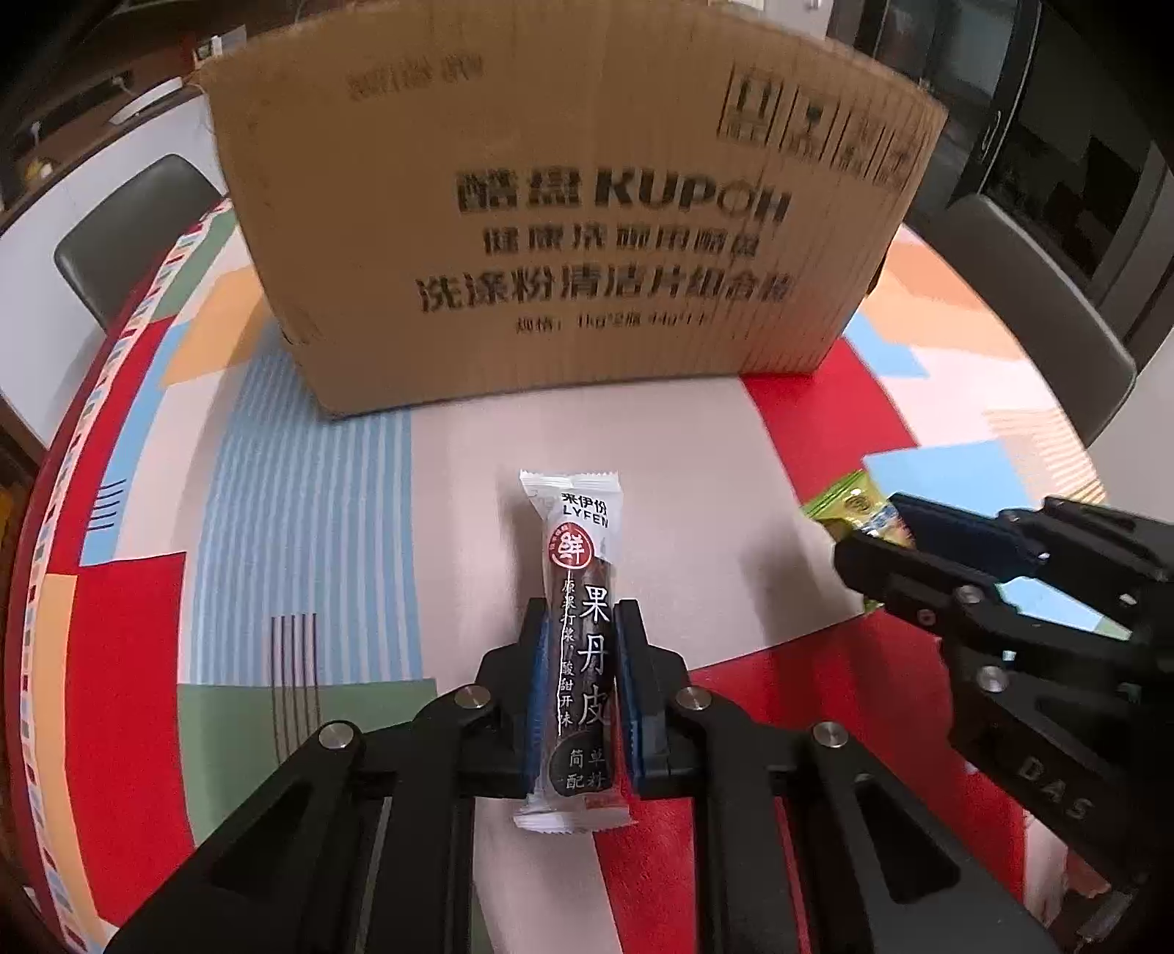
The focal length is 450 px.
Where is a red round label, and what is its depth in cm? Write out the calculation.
Position in the image: (569, 548)
Edge pixels: (551, 536), (592, 557)
Span in pixels = √((592 - 551)² + (557 - 536)²) = 46 px
Actual span ≈ 1.2 cm
Distance = focal length · actual span / span in pixels = 450 · 1.2 / 46 = 11.7 cm
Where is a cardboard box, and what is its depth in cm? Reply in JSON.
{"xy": [478, 197], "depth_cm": 9.7}
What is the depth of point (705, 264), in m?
0.131
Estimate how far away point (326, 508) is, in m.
0.145
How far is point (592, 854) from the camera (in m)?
0.098
